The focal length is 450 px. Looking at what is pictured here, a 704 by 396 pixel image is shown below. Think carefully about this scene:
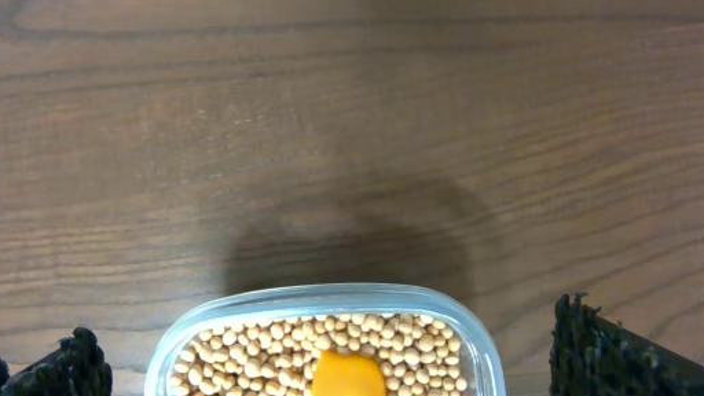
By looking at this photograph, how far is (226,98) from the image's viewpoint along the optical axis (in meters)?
0.263

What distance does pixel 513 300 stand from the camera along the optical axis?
271 millimetres

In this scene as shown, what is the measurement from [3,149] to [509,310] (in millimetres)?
325

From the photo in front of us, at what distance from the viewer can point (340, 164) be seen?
266 millimetres

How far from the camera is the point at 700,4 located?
0.881 feet

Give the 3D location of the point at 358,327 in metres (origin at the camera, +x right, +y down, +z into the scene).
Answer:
(0.003, 0.061, 0.211)

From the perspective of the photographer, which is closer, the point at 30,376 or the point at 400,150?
the point at 30,376

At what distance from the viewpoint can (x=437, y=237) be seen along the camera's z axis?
10.58 inches

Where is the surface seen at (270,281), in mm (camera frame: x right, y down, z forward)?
(-50, 50, 267)

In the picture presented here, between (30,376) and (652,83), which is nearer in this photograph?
(30,376)

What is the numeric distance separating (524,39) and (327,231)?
0.160 meters

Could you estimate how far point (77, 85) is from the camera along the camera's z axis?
260mm

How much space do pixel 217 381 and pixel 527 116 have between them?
22.2 cm

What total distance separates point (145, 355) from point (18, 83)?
187mm

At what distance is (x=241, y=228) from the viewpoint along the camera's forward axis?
0.265 metres

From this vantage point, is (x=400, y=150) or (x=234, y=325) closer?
(x=234, y=325)

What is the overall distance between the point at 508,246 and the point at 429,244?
4.6 cm

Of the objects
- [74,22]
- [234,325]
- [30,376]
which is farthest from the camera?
[74,22]

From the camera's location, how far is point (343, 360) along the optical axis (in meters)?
0.207

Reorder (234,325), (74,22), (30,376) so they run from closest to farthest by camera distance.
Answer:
(30,376) → (234,325) → (74,22)

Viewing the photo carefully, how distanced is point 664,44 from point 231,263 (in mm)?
281

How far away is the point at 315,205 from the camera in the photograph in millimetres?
266

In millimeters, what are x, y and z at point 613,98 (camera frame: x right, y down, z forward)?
(150, -57, 269)
